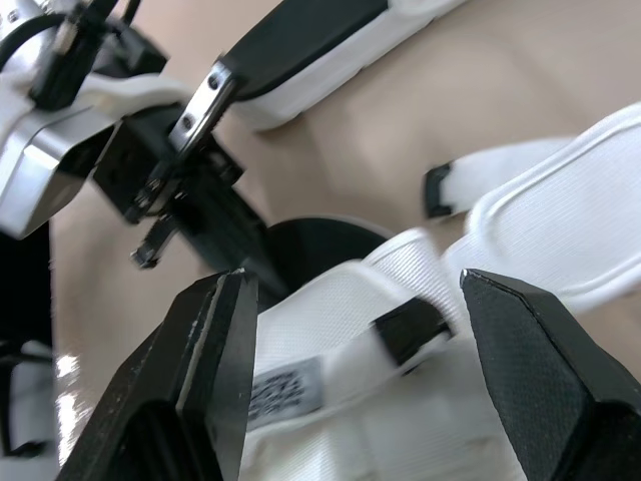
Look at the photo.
Query: In the actual world, the spot at pixel (577, 456) is how far from the spot at pixel (412, 63) in cm?
Result: About 21.7 centimeters.
Query: Which of the spot at pixel (577, 456) or the spot at pixel (628, 205) is the shorter distance from the camera?
Result: The spot at pixel (577, 456).
Query: At what distance from the camera does the spot at pixel (520, 254) appear in cm?
Result: About 11.7 centimeters.
Query: distance from camera to the spot at pixel (355, 114) in cm?
Result: About 22.9 centimeters.
Query: Could you estimate how far the spot at pixel (412, 63) is from the camera in cm?
Result: About 22.7 centimeters.
Query: distance camera the spot at pixel (407, 308)
In cm, please.
Result: About 10.8 centimeters.
Query: how about the spot at pixel (77, 63), is it farther than 20 centimeters from the camera
(Y/N)
Result: N.
